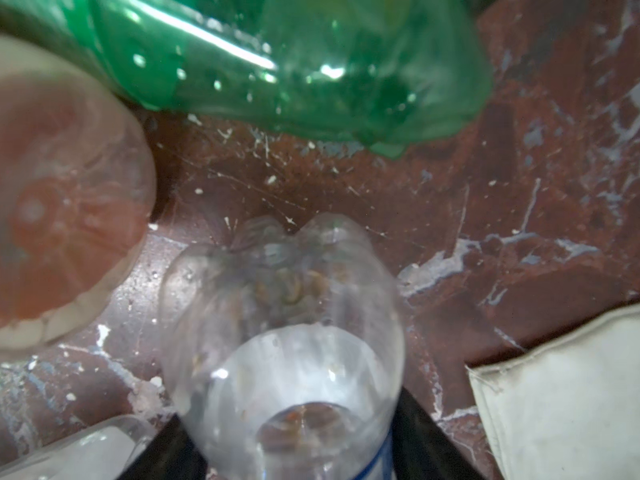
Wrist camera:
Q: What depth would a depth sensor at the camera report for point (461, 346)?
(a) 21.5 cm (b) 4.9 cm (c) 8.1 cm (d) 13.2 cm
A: d
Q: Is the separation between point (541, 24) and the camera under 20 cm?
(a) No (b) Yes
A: b
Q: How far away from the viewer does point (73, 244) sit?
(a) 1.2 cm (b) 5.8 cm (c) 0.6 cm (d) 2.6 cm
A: b
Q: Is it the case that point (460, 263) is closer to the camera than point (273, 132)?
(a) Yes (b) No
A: b
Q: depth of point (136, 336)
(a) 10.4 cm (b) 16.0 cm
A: a
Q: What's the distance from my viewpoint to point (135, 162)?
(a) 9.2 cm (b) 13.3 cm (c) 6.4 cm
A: c
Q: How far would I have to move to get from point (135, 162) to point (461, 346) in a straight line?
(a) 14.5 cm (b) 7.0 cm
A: a
